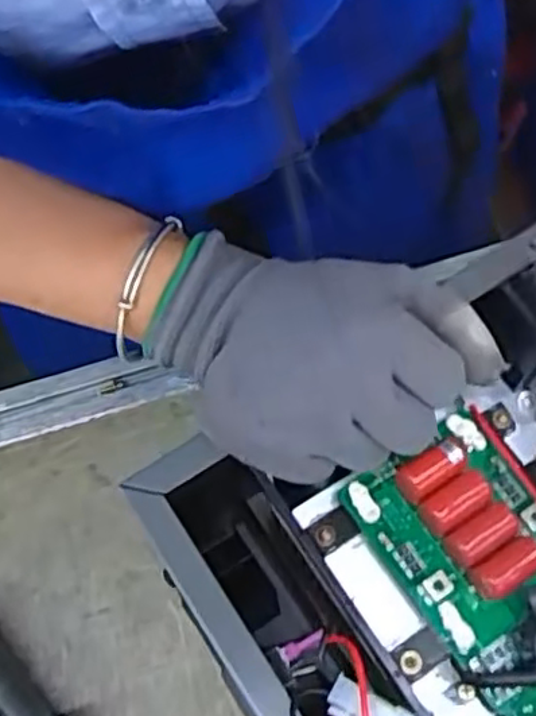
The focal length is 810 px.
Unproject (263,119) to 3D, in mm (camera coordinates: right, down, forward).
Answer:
(-2, -84, 301)

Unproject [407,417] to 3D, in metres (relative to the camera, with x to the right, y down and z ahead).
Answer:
(0.054, 0.024, 0.317)

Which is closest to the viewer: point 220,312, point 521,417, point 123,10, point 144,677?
point 123,10

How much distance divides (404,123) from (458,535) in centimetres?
24.2

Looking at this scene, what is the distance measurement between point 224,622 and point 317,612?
5.3 centimetres

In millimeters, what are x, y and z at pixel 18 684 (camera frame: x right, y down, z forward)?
(-149, 194, 462)

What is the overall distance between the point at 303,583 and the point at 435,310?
0.129 metres

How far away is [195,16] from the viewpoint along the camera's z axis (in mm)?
238

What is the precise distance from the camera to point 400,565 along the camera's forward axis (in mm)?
347

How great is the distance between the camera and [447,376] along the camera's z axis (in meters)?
0.318

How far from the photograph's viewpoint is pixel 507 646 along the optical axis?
1.085 feet

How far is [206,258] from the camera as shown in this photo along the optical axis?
1.139 feet

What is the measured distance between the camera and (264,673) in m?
0.301

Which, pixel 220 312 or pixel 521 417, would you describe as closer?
pixel 220 312

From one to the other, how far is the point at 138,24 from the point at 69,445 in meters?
0.357

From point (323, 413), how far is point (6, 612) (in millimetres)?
302

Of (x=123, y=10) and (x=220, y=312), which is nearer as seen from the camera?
(x=123, y=10)

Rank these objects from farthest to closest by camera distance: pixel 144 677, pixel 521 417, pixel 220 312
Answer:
pixel 144 677, pixel 521 417, pixel 220 312

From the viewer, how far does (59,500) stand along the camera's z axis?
529 mm

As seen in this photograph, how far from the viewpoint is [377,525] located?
35.4cm

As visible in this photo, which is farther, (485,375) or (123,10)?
(485,375)

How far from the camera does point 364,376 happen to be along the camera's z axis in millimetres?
307

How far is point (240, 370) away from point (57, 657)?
0.275 metres
